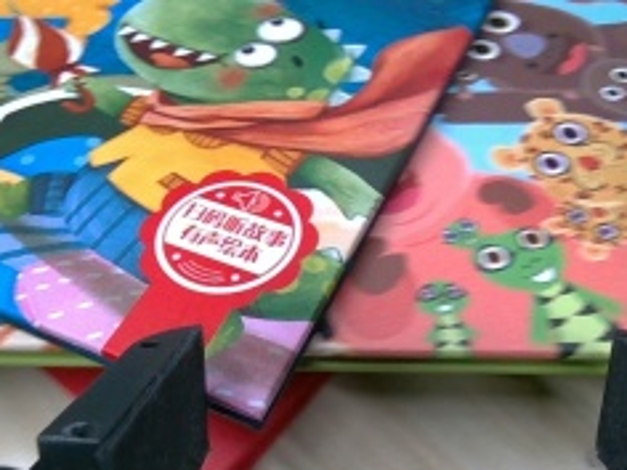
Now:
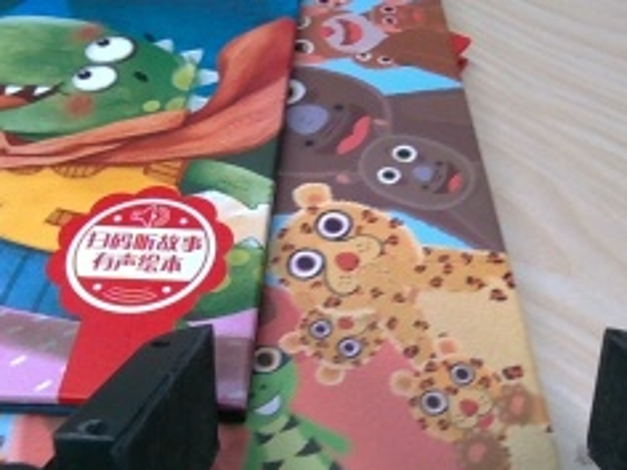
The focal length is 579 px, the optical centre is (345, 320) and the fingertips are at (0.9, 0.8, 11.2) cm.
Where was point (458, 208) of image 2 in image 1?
out of view
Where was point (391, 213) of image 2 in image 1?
[622, 124]
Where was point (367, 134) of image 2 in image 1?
[585, 58]
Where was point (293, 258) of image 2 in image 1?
[538, 159]
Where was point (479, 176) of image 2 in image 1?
out of view
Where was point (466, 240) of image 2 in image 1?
out of view
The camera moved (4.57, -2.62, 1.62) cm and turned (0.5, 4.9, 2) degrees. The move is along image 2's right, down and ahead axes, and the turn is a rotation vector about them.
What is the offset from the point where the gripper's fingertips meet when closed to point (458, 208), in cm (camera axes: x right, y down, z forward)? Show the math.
In image 1: out of view, so can't triangulate
Depth ≈ 14.0 cm
Right of the camera = (x - centre x) * depth / focal length = (458 - 345) * 14.0 / 579 = 2.7 cm
Down from the camera = (y - centre y) * depth / focal length = (208 - 320) * 14.0 / 579 = -2.7 cm
From the fingertips = (right, down, depth) - fingertips = (2.7, -2.7, 14.0) - (0.9, 0.8, 11.2) = (1.8, -3.5, 2.8) cm
If I closed now, would that point be between the fingertips? no
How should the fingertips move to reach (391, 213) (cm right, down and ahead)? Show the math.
In image 1: (622, 124)
Lens distortion: small
Corrected for the turn = (622, 124) rotated by (-0.5, -4.9, -2) degrees = (556, 128)
Disparity in x = 556 - 391 = 165 px
Pixels from centre = 556 - 345 = 211 px
Depth = (focal length * move right - pixels from centre * move ahead) / disparity = (579 * 4.57 - 211 * 1.62) / 165 = (2646.03 - 341.82) / 165 = 2304.21 / 165 = 14.0 cm
Right of the camera = (x - centre x) * depth / focal length = (391 - 345) * 14.0 / 579 = 1.1 cm
Down from the camera = (y - centre y) * depth / focal length = (213 - 320) * 14.0 / 579 = -2.6 cm
From the fingertips = (right, down, depth) - fingertips = (1.1, -2.6, 14.0) - (0.9, 0.8, 11.2) = (0.2, -3.4, 2.8) cm
If I closed now, would that point be between the fingertips? no
